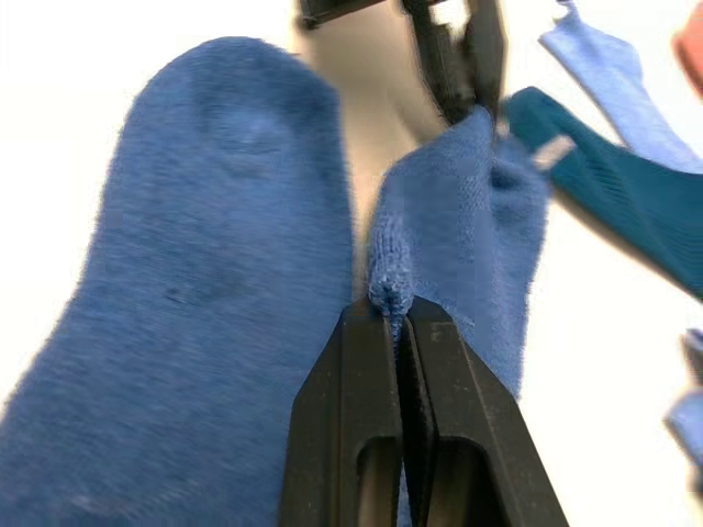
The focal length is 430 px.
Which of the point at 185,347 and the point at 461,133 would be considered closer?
the point at 185,347

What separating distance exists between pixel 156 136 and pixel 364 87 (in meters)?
0.09

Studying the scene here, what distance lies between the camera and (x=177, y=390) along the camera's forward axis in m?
0.10

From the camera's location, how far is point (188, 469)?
0.09 meters

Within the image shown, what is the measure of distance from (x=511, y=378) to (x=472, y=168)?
0.07 meters

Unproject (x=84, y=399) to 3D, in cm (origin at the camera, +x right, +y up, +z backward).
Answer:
(-5.6, -2.8, -8.9)

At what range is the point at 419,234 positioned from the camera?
5.32 inches

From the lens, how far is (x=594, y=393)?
16.1cm

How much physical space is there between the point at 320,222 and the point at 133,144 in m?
0.06

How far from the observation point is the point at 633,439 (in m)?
0.16

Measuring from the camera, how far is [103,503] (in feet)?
0.28

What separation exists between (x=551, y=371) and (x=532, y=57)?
0.20m

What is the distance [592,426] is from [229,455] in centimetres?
13.0

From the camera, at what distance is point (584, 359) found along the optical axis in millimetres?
167

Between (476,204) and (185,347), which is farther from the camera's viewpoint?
(476,204)

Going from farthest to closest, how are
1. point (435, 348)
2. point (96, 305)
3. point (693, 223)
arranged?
1. point (693, 223)
2. point (96, 305)
3. point (435, 348)

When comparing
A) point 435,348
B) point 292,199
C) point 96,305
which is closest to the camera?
point 435,348

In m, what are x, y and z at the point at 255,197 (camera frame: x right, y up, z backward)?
(-0.028, 0.020, -0.124)

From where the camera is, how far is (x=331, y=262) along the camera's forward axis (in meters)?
0.12

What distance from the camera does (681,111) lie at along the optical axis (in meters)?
0.34

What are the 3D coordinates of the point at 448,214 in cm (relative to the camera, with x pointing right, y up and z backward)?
(3.1, 1.6, -13.8)

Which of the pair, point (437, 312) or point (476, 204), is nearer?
point (437, 312)

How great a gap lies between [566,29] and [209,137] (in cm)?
27.4
